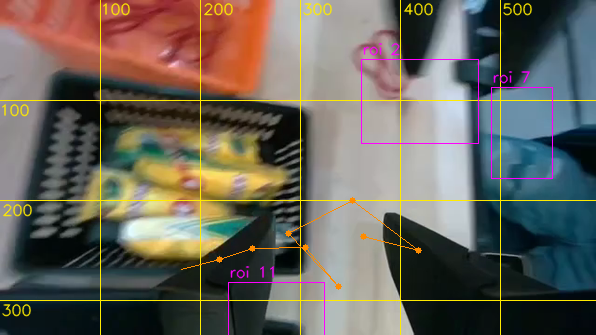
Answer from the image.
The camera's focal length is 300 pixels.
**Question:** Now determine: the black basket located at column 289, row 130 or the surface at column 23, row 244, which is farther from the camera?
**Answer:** black basket located at column 289, row 130

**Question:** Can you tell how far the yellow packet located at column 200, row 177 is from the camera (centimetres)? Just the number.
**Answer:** 18.9

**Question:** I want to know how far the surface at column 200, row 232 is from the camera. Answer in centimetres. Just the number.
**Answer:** 17.6

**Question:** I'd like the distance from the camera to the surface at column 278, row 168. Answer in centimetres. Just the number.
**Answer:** 21.7

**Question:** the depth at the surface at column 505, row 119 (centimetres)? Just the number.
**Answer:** 151.1

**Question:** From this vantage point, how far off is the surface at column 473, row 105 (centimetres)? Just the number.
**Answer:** 34.3

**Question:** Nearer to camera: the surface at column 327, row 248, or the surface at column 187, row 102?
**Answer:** surface at column 187, row 102

